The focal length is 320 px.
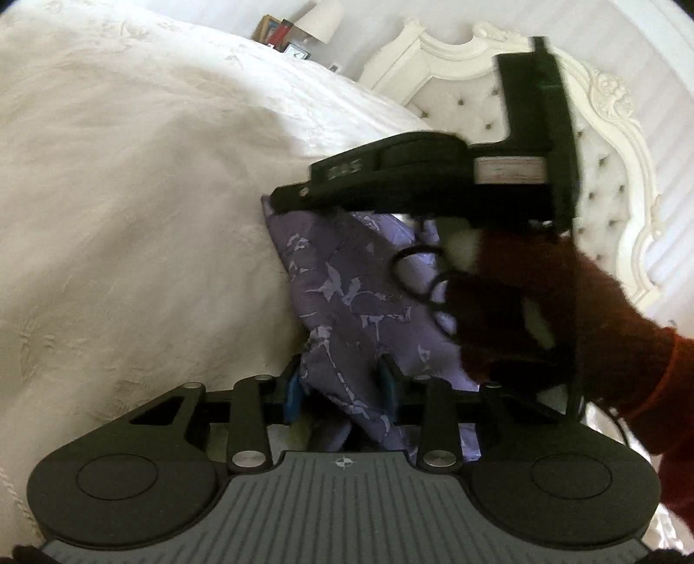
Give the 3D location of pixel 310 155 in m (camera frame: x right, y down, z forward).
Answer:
(-0.037, -0.153, 0.338)

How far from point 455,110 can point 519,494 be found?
1450 millimetres

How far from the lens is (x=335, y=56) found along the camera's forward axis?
4.297 feet

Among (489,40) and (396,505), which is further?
(489,40)

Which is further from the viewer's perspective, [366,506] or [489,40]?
[489,40]

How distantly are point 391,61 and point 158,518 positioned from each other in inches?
63.12

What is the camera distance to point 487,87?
41.91 inches

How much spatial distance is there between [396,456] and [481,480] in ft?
0.06

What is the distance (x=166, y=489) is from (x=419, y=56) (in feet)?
5.19

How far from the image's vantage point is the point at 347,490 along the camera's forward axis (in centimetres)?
5.4

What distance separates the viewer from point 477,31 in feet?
3.21

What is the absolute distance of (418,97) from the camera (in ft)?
3.97

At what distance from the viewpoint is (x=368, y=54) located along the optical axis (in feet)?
4.09

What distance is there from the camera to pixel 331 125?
1.568 ft

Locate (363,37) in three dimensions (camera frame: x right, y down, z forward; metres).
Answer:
(0.096, -1.242, 1.217)

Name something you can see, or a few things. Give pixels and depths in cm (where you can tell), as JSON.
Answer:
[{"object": "purple garment", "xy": [347, 304]}, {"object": "cream bedspread", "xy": [130, 217]}, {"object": "tufted headboard", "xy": [607, 182], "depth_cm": 95.0}]

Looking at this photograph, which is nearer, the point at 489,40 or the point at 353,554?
the point at 353,554

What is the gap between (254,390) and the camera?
9.0 centimetres
